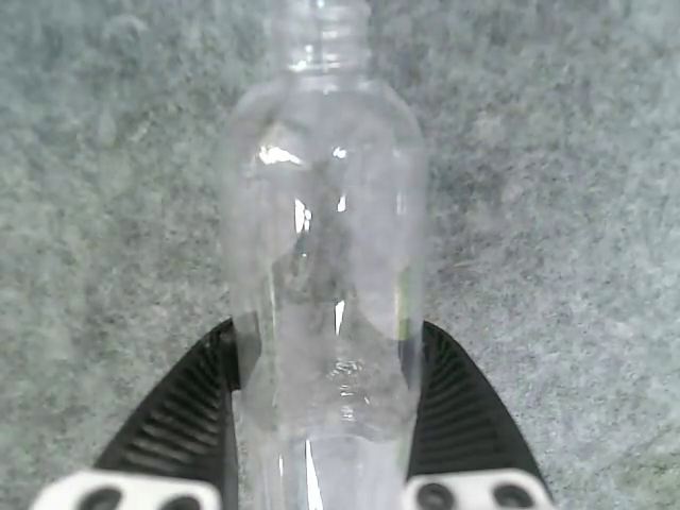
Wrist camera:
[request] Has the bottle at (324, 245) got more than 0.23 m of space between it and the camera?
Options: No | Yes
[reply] No
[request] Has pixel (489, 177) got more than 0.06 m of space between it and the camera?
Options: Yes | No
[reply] Yes
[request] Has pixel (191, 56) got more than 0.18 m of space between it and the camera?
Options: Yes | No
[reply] No
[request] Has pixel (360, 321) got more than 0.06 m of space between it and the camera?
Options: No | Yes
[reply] Yes
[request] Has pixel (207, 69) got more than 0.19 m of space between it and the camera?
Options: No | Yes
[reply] No
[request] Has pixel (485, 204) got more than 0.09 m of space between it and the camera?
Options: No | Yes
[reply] Yes
